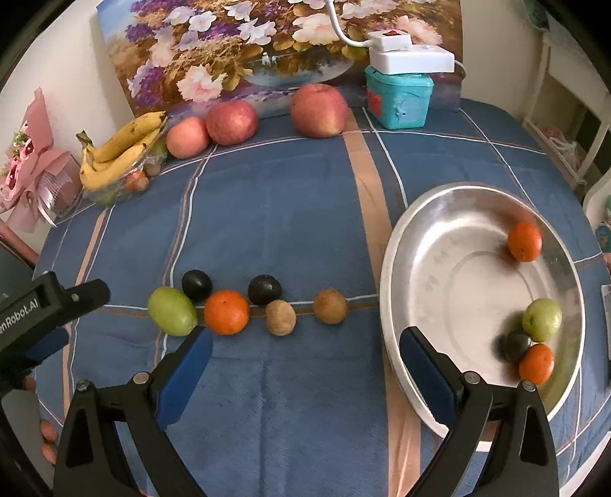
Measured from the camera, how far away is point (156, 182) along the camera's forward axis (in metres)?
0.294

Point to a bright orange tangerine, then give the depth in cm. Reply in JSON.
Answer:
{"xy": [225, 312], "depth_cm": 16.0}

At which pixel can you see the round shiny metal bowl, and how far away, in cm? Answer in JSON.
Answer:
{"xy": [451, 290], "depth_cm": 16.5}

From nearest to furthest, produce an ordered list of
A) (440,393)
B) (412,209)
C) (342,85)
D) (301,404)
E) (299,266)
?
(440,393) < (301,404) < (412,209) < (299,266) < (342,85)

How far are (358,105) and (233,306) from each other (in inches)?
13.57

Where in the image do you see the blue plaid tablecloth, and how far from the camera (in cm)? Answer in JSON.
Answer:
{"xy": [290, 213], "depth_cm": 21.8}

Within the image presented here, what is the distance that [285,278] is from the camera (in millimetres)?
191

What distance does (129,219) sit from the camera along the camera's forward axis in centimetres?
26.9

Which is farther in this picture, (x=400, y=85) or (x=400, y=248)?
(x=400, y=85)

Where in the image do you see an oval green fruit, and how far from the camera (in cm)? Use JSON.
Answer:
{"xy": [172, 311], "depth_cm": 16.2}

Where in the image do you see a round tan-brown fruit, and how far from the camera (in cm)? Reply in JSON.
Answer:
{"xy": [280, 317], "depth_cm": 15.9}

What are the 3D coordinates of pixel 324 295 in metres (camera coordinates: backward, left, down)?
(-0.160, -0.014, 0.023)

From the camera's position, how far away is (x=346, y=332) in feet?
0.539

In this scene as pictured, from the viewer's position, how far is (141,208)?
0.273m

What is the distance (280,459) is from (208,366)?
0.306 ft

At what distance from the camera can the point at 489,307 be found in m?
0.151

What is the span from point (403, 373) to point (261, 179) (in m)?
0.230

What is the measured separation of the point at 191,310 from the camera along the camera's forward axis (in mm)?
173

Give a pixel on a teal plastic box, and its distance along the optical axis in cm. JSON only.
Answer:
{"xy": [399, 99], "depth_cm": 22.3}

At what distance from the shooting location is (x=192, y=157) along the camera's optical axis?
0.996 feet

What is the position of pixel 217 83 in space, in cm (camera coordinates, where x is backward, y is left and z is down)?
(-26.6, 13.5, -27.7)

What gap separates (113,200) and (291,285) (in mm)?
355

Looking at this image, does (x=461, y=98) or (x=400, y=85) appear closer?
(x=400, y=85)
